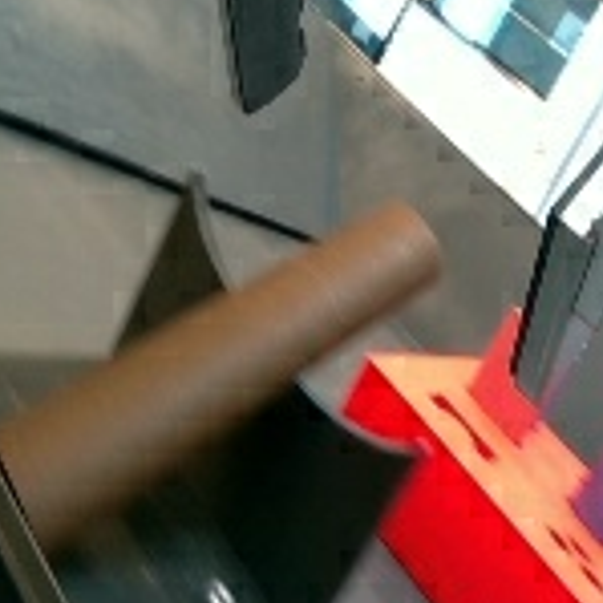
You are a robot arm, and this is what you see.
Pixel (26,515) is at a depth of 15.6 cm.
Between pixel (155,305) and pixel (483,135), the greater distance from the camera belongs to pixel (483,135).
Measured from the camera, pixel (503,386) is 38.2 cm away.
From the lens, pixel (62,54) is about 40.8 cm away.
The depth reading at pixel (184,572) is 20.1 cm.
